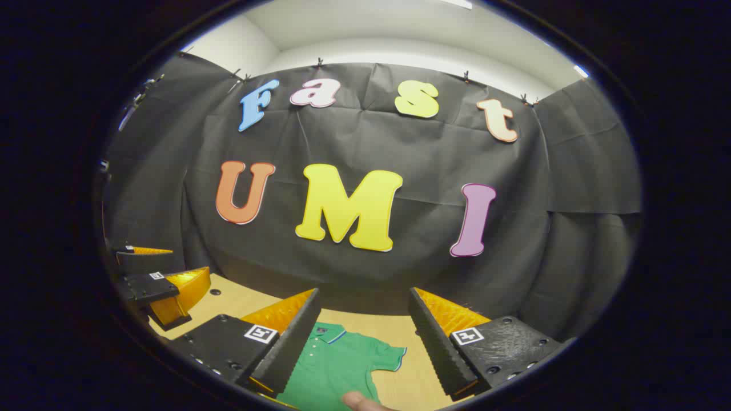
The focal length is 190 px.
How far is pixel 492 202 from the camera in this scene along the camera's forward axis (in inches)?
22.69

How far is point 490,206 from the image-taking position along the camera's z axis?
22.65 inches

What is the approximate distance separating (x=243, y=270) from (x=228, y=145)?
0.66 metres

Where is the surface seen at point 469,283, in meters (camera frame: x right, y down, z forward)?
(0.422, 0.343, 0.606)

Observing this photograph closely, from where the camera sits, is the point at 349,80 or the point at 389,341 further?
the point at 349,80

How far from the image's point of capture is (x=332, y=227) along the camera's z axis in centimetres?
62.0

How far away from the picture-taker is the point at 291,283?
0.62m

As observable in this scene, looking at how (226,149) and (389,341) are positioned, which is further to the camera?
(226,149)

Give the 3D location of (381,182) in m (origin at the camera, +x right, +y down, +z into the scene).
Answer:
(0.052, -0.108, 0.625)

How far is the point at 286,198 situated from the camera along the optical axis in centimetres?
63.5

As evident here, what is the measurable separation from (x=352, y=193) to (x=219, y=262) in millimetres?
728

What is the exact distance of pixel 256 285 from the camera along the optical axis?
2.037 feet

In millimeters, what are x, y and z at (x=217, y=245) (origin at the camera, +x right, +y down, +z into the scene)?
(-676, 181, 602)

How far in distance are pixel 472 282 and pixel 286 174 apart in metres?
0.89

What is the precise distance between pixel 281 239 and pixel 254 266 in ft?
0.64

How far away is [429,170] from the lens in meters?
0.63

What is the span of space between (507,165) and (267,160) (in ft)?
3.32

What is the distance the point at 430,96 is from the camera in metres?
0.66

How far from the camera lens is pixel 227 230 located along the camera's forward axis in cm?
60.7

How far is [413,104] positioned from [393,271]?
0.79m
